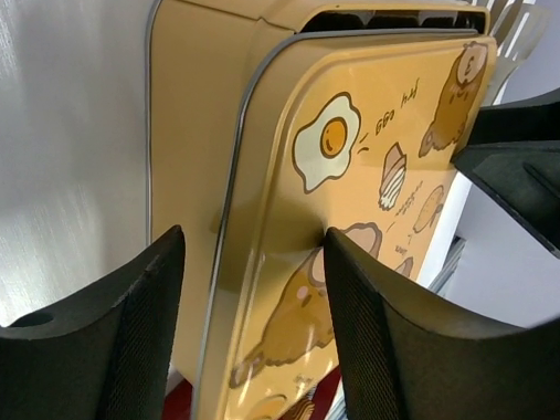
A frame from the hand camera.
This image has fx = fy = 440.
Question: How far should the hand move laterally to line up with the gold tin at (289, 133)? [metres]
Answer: 0.010 m right

